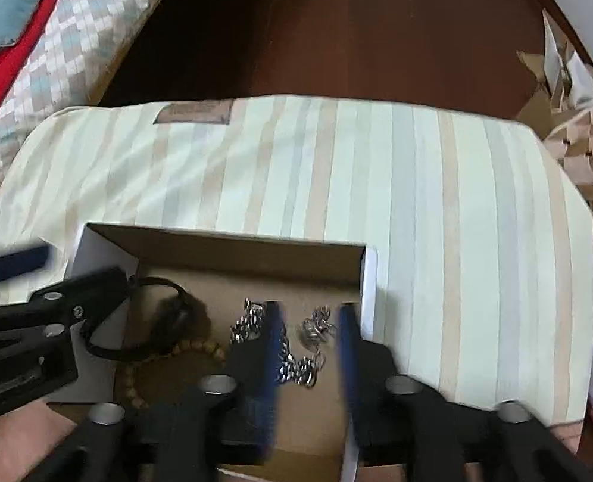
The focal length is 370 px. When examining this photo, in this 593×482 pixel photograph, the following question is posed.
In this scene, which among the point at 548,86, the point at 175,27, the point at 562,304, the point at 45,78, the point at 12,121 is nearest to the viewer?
the point at 562,304

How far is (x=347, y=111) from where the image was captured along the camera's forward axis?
0.290 meters

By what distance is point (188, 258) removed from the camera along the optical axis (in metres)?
0.239

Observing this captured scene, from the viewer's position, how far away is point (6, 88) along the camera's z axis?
0.369 metres

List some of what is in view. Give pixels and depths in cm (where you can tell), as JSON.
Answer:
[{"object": "wooden bead bracelet", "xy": [145, 379]}, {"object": "open cardboard box", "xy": [217, 241], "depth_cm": 19.9}, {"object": "black watch", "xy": [169, 322], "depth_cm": 23.8}, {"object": "silver chain", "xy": [299, 370]}]

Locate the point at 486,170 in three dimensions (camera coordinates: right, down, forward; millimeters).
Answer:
(143, -52, 247)

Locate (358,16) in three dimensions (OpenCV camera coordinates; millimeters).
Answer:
(192, -704, 989)

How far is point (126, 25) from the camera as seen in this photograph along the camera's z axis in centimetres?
47.3

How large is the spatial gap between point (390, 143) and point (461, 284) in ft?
0.395

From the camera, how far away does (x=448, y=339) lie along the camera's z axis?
0.714 ft

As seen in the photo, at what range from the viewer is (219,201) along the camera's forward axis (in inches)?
10.93

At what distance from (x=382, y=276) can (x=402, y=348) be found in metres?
0.050

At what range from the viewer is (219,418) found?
2.78 inches

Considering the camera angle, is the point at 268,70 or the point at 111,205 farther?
the point at 268,70

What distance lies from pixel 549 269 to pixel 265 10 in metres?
1.201

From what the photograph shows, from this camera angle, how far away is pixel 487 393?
200mm

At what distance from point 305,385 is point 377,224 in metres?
0.119

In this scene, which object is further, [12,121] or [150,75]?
[150,75]
